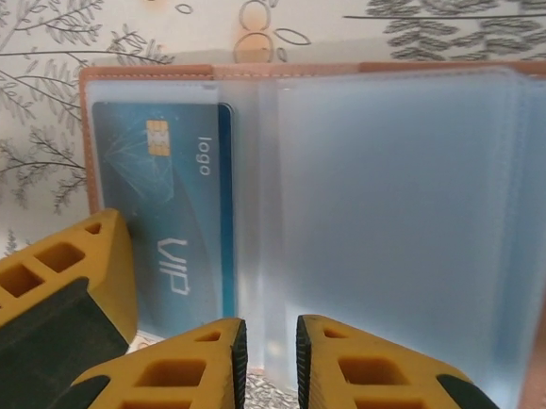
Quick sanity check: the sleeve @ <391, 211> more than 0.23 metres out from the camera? no
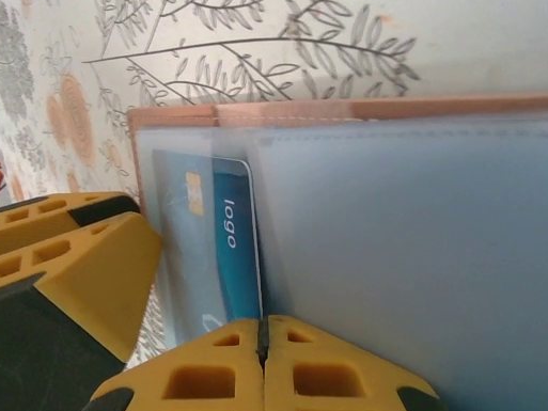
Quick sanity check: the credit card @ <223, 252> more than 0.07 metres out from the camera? yes
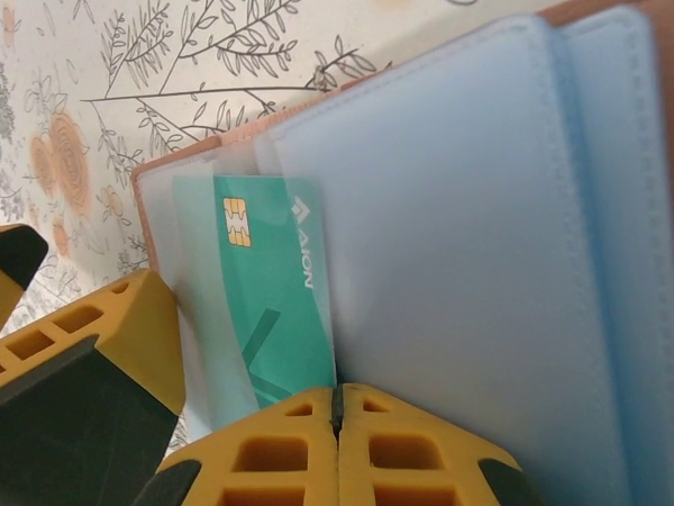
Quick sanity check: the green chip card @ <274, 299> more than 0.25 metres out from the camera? no
